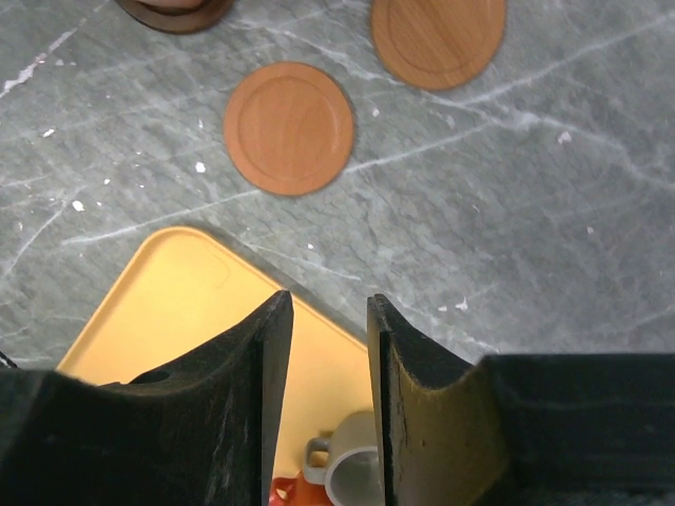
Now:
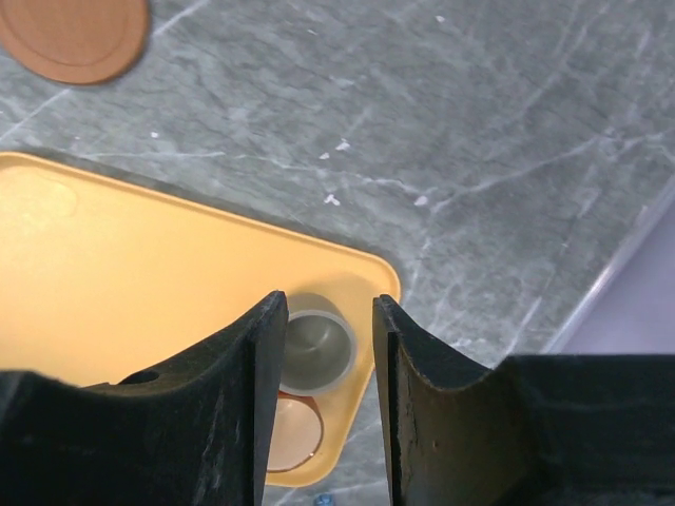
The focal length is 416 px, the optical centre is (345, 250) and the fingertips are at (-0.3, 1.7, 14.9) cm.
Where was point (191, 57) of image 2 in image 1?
[367, 197]
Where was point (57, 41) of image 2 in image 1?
[269, 156]
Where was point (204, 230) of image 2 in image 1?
[316, 334]
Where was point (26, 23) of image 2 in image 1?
[253, 137]
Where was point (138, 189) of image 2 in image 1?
[275, 285]
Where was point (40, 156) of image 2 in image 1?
[212, 234]
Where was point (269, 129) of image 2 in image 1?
[406, 272]
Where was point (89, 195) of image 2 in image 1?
[237, 276]
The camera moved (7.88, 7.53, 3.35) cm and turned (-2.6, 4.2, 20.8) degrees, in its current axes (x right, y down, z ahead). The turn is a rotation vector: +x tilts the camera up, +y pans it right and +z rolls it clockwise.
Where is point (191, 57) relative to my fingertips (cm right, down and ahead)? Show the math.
In image 1: (367, 197)
Lens distortion: small
Corrected for the turn = (367, 197) rotated by (2.6, -4.2, -20.8) degrees = (313, 179)
Shift in x = 313 − 191 = 122 px
Pixels from centre = 313 − 345 = -32 px
Depth = (focal length × move right − pixels from centre × move ahead) ÷ shift = (416 × 7.88 − (-32) × 3.35) ÷ 122 = (3278.08 − (-107.2)) ÷ 122 = 3385.28 ÷ 122 = 27.7 cm
Right of the camera = (x − centre x) × depth ÷ focal length = (191 − 345) × 27.7 ÷ 416 = -10.3 cm
Down from the camera = (y − centre y) × depth ÷ focal length = (57 − 250) × 27.7 ÷ 416 = -12.9 cm
From the fingertips = (right, down, depth) − fingertips = (-10.3, -12.9, 27.7) − (-0.3, 1.7, 14.9) = (-10.0, -14.6, 12.8) cm
Would closing now pinch that exact spot? no
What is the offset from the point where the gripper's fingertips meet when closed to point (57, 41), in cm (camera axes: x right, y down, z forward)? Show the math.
In image 1: (269, 156)
Lens distortion: small
Corrected for the turn = (269, 156) rotated by (2.6, -4.2, -20.8) degrees = (204, 174)
Shift in x = 204 − 57 = 147 px
Pixels from centre = 204 − 345 = -141 px
Depth = (focal length × move right − pixels from centre × move ahead) ÷ shift = (416 × 7.88 − (-141) × 3.35) ÷ 147 = (3278.08 − (-472.35)) ÷ 147 = 3750.43 ÷ 147 = 25.5 cm
Right of the camera ≈ -17.9 cm
Down from the camera ≈ -13.0 cm
From the fingertips = (right, down, depth) − fingertips = (-17.9, -13.0, 25.5) − (-0.3, 1.7, 14.9) = (-17.6, -14.7, 10.6) cm
Would closing now pinch that exact spot? no
